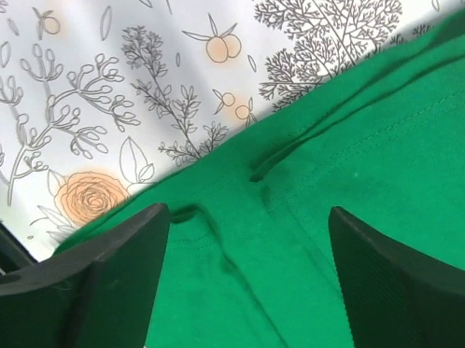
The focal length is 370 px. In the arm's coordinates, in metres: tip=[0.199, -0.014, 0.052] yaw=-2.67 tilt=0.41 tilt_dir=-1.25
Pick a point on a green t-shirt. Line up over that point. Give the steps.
Green t-shirt: at (420, 141)
Spot straight below the gripper: (241, 169)
Gap right in the picture ≈ 0.089 m
Gap up in the picture ≈ 0.015 m
Picture right, in the arm's axes = (cos(yaw), sin(yaw)) = (cos(-2.67), sin(-2.67)) = (-0.891, -0.454)
Picture up, in the arm's axes = (-sin(yaw), cos(yaw)) = (0.454, -0.891)
Move = gap right * picture right + gap up * picture up = 0.089 * (-0.891, -0.454) + 0.015 * (0.454, -0.891) = (-0.072, -0.054) m
Goal = tip + move = (0.199, -0.014) + (-0.072, -0.054) = (0.127, -0.068) m
Distance to move = sqrt((-0.072)^2 + (-0.054)^2) = 0.090 m
Lined up already (within 0.02 m)? 0.090 >= 0.02, so no
